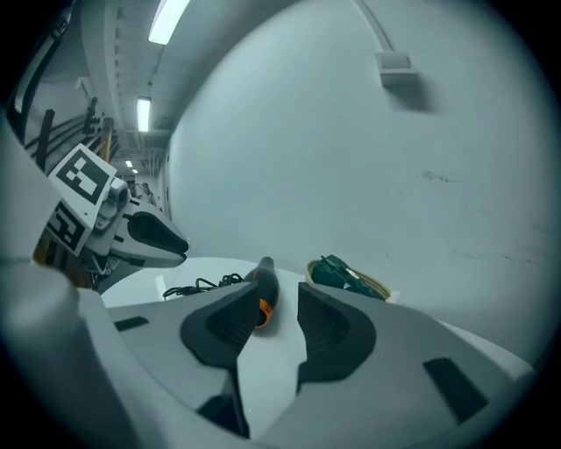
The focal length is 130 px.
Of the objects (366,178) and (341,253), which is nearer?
(366,178)

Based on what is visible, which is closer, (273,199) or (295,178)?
(295,178)

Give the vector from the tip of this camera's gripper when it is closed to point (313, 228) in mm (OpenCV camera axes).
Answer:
(104, -28, 266)

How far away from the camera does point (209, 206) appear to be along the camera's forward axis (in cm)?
80.3

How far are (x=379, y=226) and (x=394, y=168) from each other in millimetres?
133

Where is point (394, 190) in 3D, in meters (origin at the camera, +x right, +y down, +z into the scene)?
(0.249, -0.063, 0.231)

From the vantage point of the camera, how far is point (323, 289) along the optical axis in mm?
89

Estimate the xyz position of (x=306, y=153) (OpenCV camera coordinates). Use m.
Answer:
(0.077, -0.191, 0.354)

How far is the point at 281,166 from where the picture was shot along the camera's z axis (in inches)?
16.33

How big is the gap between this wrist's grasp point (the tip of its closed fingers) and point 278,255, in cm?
37.2

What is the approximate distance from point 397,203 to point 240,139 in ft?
2.06

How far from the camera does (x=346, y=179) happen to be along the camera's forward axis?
0.973 ft

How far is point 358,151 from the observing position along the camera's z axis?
26.6 centimetres

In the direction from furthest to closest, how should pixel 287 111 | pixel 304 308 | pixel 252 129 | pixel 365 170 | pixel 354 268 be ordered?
pixel 252 129 > pixel 287 111 > pixel 354 268 > pixel 365 170 > pixel 304 308

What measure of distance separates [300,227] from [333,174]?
0.589ft

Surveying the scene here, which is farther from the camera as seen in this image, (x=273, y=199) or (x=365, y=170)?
(x=273, y=199)

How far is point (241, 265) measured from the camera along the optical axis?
0.44m

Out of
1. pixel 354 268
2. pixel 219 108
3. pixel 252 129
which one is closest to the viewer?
pixel 354 268

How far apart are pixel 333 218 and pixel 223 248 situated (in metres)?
0.66

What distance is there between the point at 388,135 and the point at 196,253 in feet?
4.90

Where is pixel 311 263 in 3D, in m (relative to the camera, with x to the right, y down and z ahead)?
(0.079, 0.109, 0.313)

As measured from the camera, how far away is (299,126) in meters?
0.35

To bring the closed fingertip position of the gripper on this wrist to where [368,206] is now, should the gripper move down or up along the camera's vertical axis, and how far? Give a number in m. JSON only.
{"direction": "up", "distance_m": 0.084}

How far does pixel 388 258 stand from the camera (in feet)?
0.82

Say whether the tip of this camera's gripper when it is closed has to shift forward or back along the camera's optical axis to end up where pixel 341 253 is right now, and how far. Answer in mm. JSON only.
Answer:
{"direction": "forward", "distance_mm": 220}

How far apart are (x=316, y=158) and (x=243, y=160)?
0.34 m

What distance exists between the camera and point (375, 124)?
0.742ft
